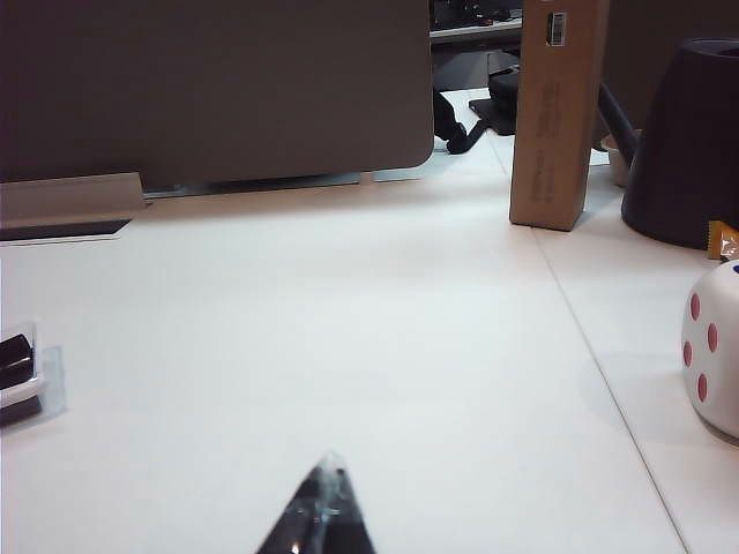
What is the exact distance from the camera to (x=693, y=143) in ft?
1.568

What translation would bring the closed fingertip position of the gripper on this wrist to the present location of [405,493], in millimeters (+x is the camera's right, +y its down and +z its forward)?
(25, 80, 187)

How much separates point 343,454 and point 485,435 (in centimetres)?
8.5

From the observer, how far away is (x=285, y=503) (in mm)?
284

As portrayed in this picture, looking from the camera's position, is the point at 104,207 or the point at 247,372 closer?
the point at 247,372

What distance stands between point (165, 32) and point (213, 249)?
0.292 metres

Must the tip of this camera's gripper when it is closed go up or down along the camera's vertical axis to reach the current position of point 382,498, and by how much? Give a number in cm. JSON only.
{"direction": "down", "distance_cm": 8.2}

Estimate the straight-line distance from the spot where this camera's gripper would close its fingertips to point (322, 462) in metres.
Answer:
0.225

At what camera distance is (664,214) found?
20.27 inches

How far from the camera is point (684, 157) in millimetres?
487

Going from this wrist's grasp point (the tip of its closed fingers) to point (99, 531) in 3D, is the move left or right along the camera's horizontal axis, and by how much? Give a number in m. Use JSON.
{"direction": "left", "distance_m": 0.137}

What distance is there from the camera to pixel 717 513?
0.836ft

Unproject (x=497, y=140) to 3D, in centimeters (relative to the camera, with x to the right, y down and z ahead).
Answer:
(21.6, -24.1, 93.9)

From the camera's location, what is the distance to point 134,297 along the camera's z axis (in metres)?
0.521

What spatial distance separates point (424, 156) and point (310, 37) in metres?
0.213

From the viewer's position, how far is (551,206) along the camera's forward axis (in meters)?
0.559

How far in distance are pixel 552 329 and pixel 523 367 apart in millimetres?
55

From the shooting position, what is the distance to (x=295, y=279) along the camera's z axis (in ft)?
1.717

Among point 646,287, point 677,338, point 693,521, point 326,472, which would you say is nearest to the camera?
point 326,472

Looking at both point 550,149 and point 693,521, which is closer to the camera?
point 693,521

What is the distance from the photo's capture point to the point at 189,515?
0.283m

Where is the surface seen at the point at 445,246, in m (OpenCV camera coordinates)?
(0.074, -0.031, 0.561)

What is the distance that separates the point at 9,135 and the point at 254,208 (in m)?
0.369

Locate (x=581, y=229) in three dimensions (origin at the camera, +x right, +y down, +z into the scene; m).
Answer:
(0.221, -0.050, 0.568)

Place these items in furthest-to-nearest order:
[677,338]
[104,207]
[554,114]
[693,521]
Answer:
[104,207]
[554,114]
[677,338]
[693,521]

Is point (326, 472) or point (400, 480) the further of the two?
point (400, 480)

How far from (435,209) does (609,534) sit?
18.21 inches
